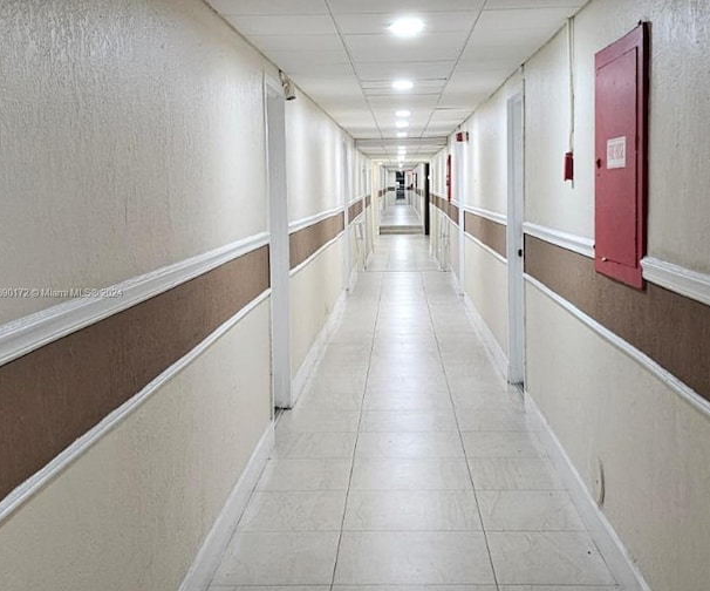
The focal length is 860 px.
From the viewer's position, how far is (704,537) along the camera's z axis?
2219 millimetres

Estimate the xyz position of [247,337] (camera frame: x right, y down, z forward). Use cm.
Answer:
(-51, 20, 413)

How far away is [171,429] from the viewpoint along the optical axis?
277cm

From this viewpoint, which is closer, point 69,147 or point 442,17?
point 69,147

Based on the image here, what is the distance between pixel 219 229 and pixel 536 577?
6.02ft

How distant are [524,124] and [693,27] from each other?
3105 mm

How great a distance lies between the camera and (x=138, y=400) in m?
2.41

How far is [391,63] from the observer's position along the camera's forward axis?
16.6ft

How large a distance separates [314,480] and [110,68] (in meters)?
2.65

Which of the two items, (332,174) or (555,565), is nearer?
(555,565)

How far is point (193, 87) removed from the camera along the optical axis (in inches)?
123

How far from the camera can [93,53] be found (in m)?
2.09

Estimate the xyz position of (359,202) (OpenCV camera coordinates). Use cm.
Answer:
(7, -158, 1468)

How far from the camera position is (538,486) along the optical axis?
420 centimetres

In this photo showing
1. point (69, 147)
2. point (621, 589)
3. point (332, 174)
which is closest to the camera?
point (69, 147)

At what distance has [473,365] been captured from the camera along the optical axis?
6.92 m

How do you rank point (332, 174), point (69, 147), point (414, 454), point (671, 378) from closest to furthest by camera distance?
point (69, 147), point (671, 378), point (414, 454), point (332, 174)

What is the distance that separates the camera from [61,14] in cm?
189

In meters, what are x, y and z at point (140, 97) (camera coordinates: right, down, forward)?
(-0.62, -0.57, 2.47)

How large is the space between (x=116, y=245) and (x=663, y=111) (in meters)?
1.60

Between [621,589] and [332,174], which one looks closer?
[621,589]

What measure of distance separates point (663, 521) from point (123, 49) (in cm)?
207

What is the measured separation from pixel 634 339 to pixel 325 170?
5.80 m
